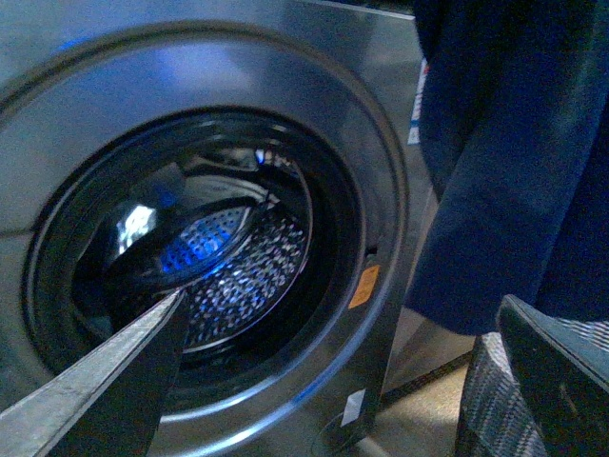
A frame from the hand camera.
Camera distance of the orange sticker at [363, 286] (inches)?
21.2 inches
what is distance of the spot at [259, 340] to the camera
(Unit: inches)
22.3 inches
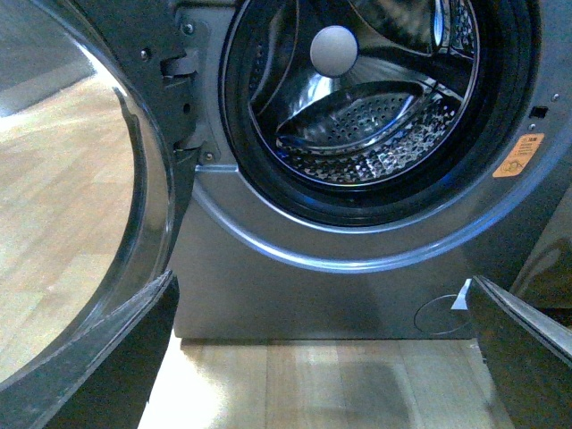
Camera distance of the drum at [357, 134] (inches)?
34.8 inches
what is distance of the spot at [63, 391] to the camera
(Unit: inches)
2.4 inches
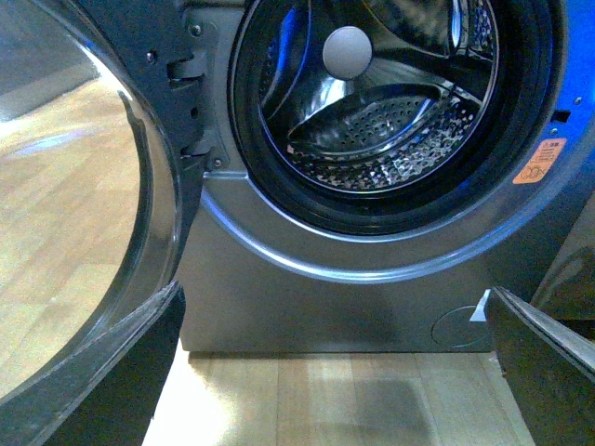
Camera distance of the machine at [372, 297] (inches)?
23.4 inches
what is distance of the drum at [372, 140] to the camera
(Unit: inches)
34.6 inches
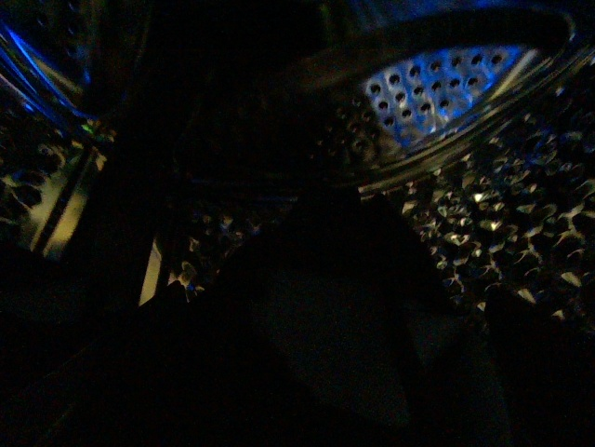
Camera distance of the perforated steel drum wall at [446, 85] (inches)?
14.7 inches
what is distance of the spot at [440, 120] to the camera
(Unit: inches)
15.4 inches
